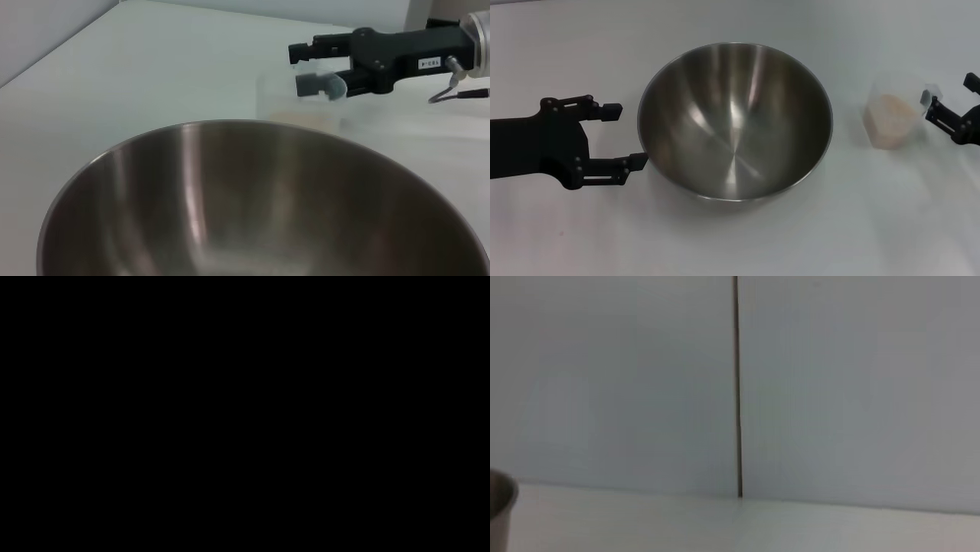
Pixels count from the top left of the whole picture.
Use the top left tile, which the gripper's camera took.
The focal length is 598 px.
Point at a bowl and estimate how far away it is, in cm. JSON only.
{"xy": [254, 239], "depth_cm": 41.1}
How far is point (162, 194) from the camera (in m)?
0.399
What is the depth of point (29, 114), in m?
0.590
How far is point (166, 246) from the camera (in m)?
0.398
